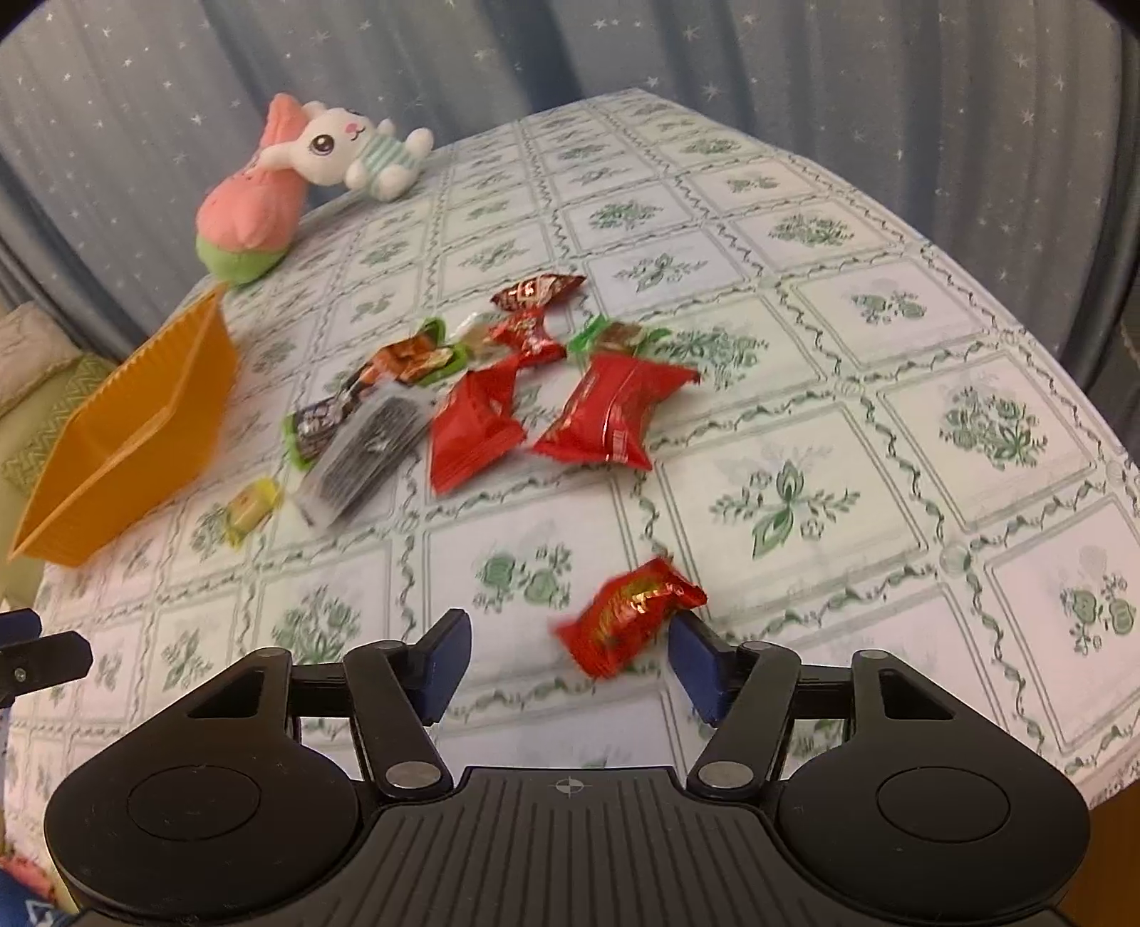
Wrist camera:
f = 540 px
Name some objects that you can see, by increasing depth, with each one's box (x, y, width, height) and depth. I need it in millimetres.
1. clear plastic packet: [293, 381, 144, 149]; 242 mm
2. green candy wrapper: [566, 314, 104, 43]; 247 mm
3. yellow wrapped candy: [224, 478, 59, 70]; 262 mm
4. dark wrapped candy: [284, 391, 77, 79]; 273 mm
5. clear plastic packet: [453, 308, 58, 58]; 289 mm
6. pink plush toy: [196, 93, 115, 191]; 441 mm
7. white bunny plush toy: [256, 101, 178, 101]; 465 mm

